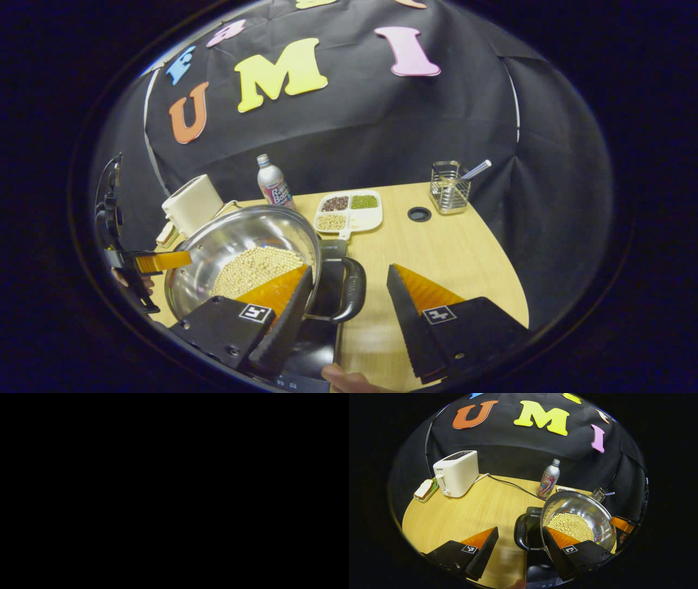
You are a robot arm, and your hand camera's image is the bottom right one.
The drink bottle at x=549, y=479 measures 5.9 cm across.
